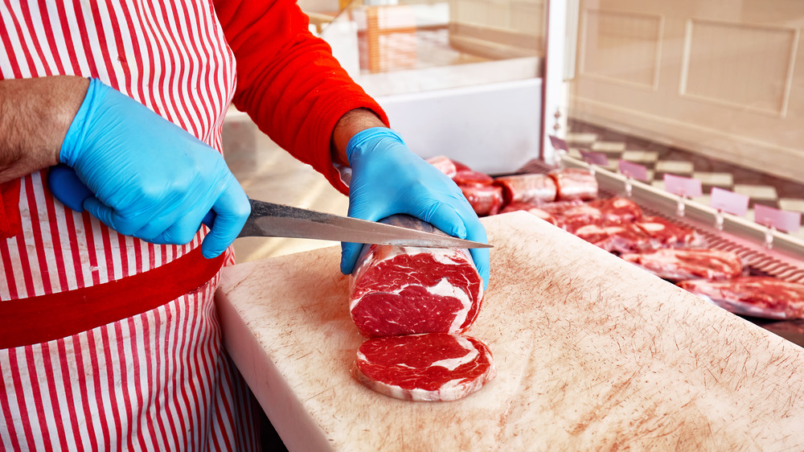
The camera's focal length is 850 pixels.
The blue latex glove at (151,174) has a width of 0.10 m.
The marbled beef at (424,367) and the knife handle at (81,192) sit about 0.34 m from each other.
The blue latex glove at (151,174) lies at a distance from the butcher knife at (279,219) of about 0.14 m.
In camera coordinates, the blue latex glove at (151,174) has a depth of 0.69 m.
